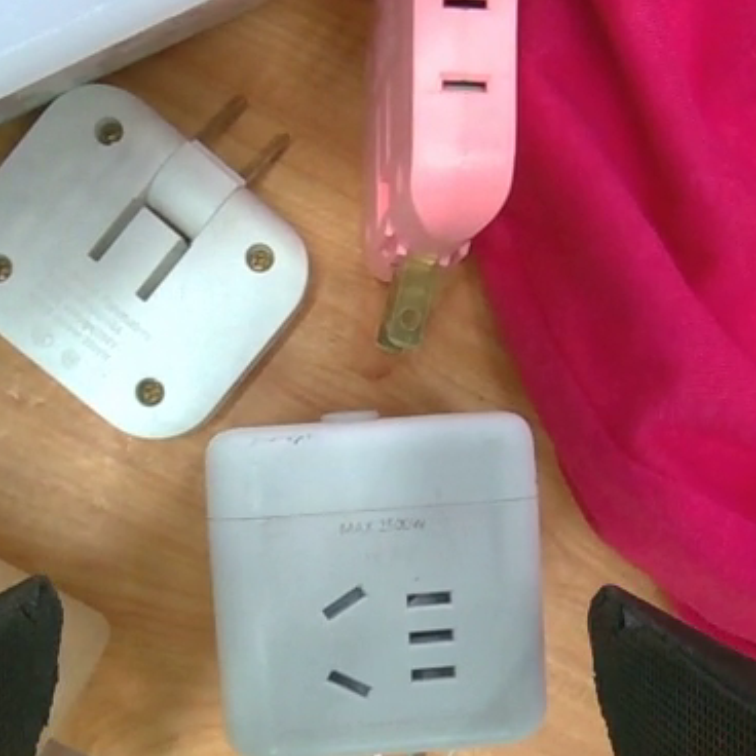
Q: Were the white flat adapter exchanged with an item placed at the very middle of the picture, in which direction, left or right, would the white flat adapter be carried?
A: Right.
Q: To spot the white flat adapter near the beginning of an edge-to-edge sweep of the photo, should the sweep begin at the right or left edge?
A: Left.
